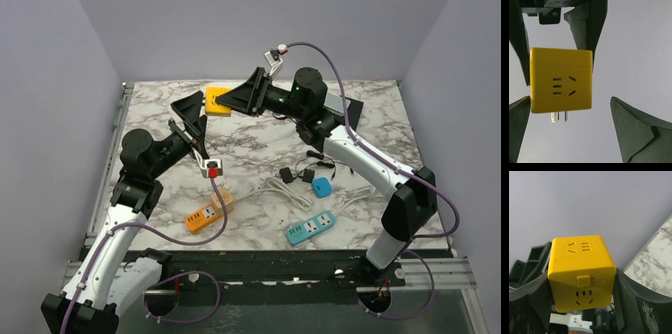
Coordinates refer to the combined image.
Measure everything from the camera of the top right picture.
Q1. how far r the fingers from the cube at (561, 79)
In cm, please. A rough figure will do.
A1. 4

